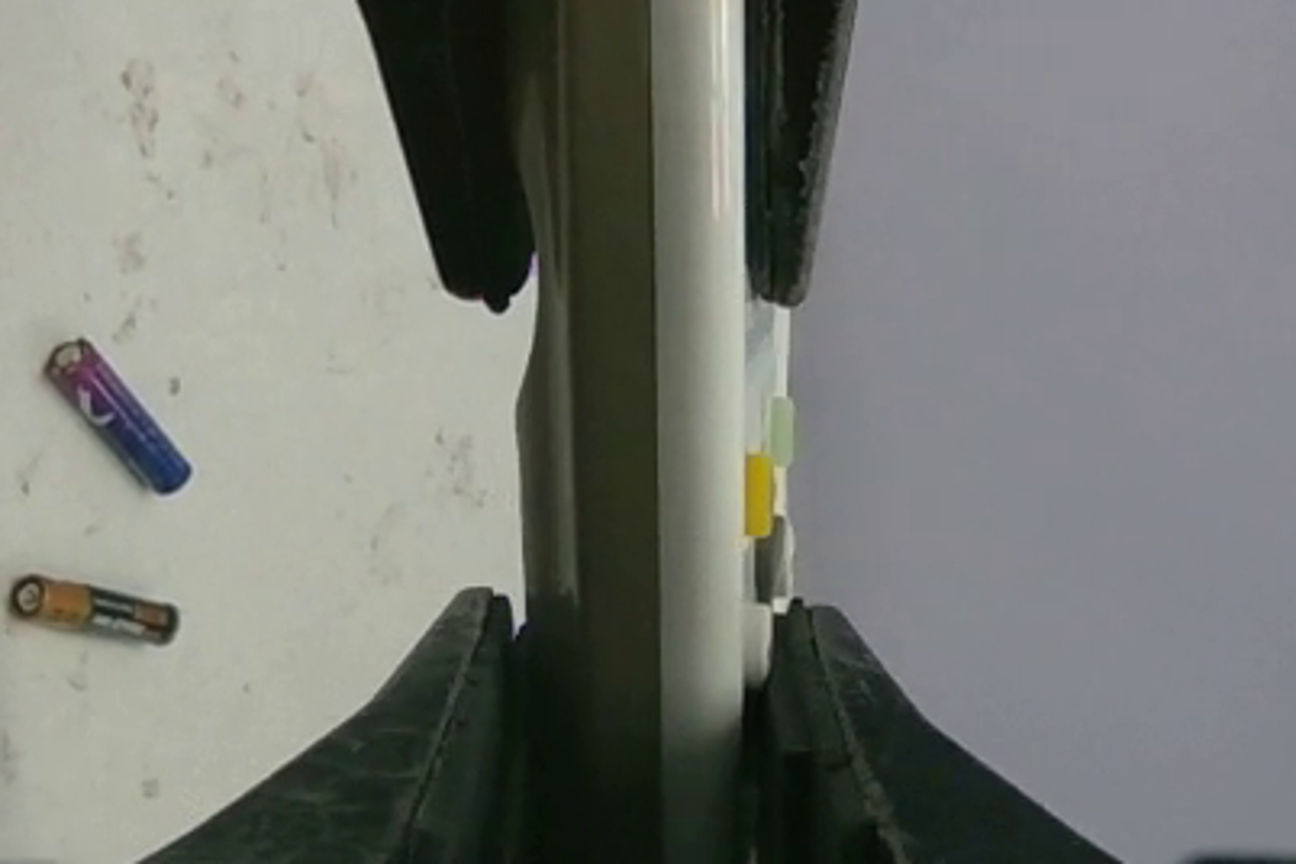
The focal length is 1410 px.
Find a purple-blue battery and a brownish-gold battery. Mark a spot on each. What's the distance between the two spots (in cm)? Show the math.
Purple-blue battery: pixel (82, 375), depth ≈ 29.5 cm
Brownish-gold battery: pixel (72, 607), depth ≈ 29.1 cm
Gap in the image plane ≈ 4.9 cm
Depth gap = 29.5 - 29.1 = 0.4 cm
Distance = √(gap in the image plane² + depth gap²) = √(4.9² + 0.4²) = 4.9 cm
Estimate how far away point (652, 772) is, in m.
0.115
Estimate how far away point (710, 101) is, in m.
0.105
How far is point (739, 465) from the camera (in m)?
0.113
